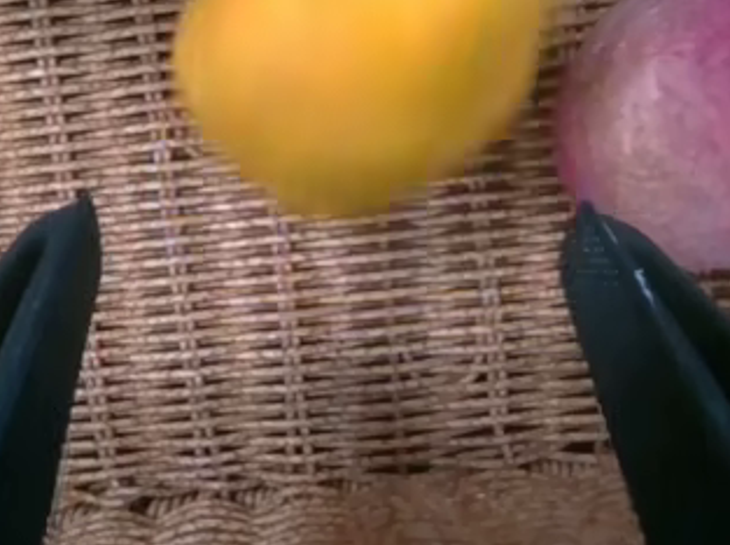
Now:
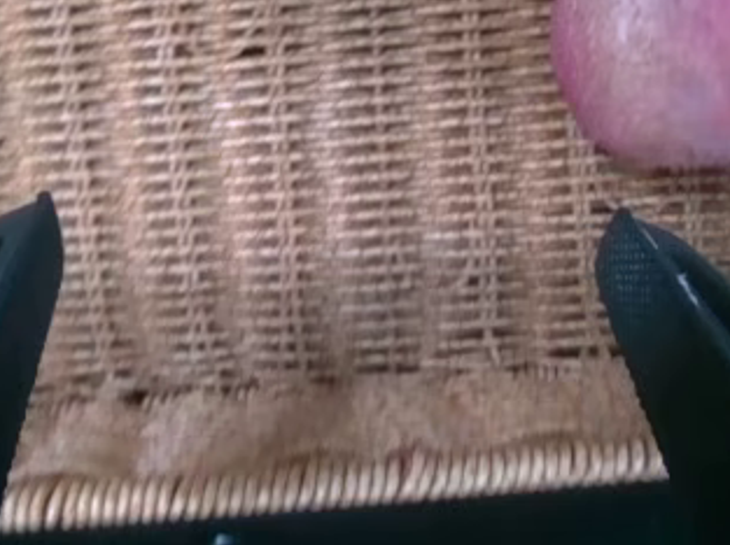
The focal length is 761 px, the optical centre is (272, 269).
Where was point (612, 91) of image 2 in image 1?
[617, 201]
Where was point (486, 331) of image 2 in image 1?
[497, 428]
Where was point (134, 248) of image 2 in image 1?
[136, 352]
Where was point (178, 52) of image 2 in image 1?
[175, 155]
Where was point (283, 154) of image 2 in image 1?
[284, 256]
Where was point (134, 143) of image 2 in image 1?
[132, 247]
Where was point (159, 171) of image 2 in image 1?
[159, 275]
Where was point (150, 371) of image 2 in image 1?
[155, 477]
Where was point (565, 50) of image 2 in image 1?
[568, 158]
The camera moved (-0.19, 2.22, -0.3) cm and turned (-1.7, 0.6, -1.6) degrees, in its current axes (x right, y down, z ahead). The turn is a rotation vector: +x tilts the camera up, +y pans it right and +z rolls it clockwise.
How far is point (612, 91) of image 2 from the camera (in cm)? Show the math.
In image 1: (617, 201)
Lens distortion: small
Without the rotation = (617, 201) rotated by (1.7, -0.6, 1.6) degrees = (610, 188)
Parallax in y = 188 − 91 = 97 px
Pixels from centre = 188 − 269 = -81 px
Depth = (focal length × move down − pixels from centre × move ahead) ÷ parallax = (761 × 2.22 − (-81) × (-0.3)) ÷ 97 = (1689.42 − 24.3) ÷ 97 = 1665.12 ÷ 97 = 17.2 cm
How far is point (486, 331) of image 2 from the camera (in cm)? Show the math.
In image 1: (497, 428)
Lens distortion: small
Without the rotation = (497, 428) rotated by (1.7, -0.6, 1.6) degrees = (483, 410)
Parallax in y = 410 − 331 = 79 px
Pixels from centre = 410 − 269 = 141 px
Depth = (focal length × move down − pixels from centre × move ahead) ÷ parallax = (761 × 2.22 − 141 × (-0.3)) ÷ 79 = (1689.42 − (-42.3)) ÷ 79 = 1731.72 ÷ 79 = 21.9 cm
